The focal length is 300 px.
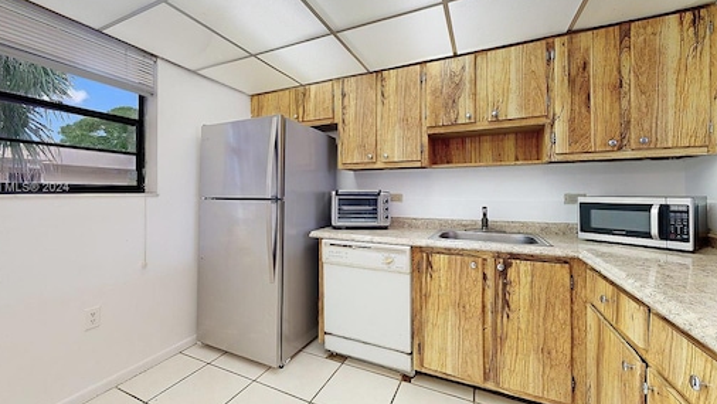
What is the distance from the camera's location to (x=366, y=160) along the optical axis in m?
2.41

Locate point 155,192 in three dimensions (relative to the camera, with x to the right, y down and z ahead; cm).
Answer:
(-151, -8, 209)

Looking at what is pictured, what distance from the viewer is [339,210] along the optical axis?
2379mm

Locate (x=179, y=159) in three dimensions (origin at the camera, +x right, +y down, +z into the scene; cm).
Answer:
(-143, -34, 225)

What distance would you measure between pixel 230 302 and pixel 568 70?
276 cm

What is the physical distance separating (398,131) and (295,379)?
1884 mm

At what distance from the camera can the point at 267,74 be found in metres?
2.35

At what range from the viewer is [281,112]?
106 inches

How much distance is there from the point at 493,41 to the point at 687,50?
37.5 inches

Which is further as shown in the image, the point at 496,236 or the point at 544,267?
the point at 496,236

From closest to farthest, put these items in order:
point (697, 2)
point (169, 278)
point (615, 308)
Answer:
1. point (615, 308)
2. point (697, 2)
3. point (169, 278)

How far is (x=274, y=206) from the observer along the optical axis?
2025 mm

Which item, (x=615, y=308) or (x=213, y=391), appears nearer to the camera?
(x=615, y=308)

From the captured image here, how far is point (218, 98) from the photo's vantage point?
2.53 metres

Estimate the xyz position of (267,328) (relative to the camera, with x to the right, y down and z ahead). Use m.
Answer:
(-0.65, 0.87, 2.07)

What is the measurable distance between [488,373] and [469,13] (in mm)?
2031

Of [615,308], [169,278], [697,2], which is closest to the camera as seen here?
[615,308]

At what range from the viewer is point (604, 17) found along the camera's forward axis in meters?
1.72

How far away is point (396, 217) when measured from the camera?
268 cm

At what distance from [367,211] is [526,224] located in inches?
46.6

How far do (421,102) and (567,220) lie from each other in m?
1.35

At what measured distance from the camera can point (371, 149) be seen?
238 centimetres

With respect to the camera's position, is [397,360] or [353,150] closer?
[397,360]
